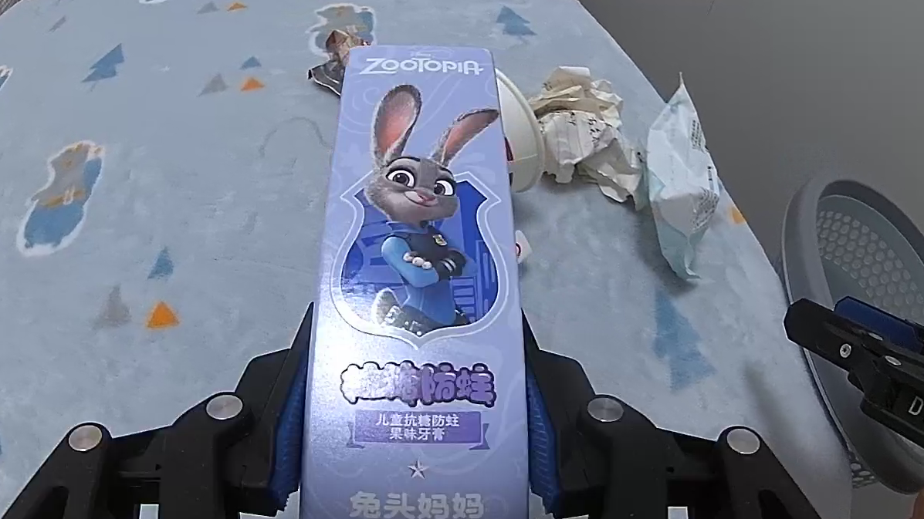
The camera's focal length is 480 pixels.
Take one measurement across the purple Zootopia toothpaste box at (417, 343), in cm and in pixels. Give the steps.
Real span ~ 4.2 cm
Endpoints: (312, 341), (522, 345)
Apparent span = sqrt((522 - 312)**2 + (345 - 341)**2) = 210 px
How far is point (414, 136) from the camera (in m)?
0.117
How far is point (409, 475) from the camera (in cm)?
7.8
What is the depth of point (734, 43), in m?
0.633
